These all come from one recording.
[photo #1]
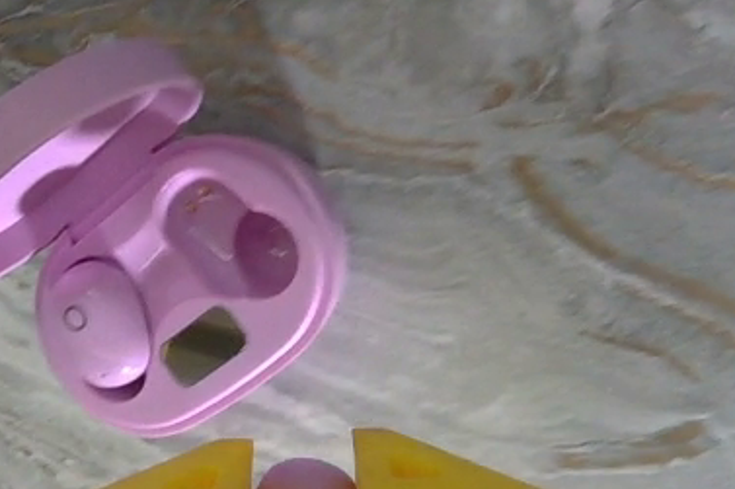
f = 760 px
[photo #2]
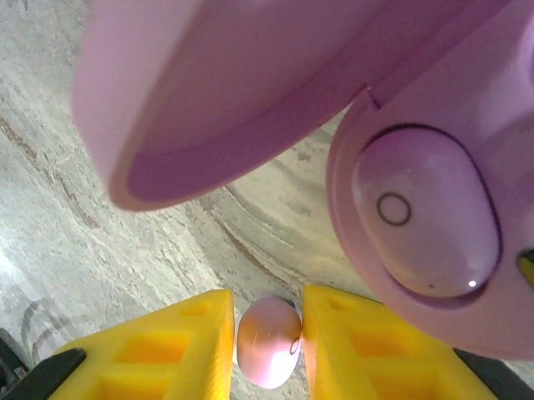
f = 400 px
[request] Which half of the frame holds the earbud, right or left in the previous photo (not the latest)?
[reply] left
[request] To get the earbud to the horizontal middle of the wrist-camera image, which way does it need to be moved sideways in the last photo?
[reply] left
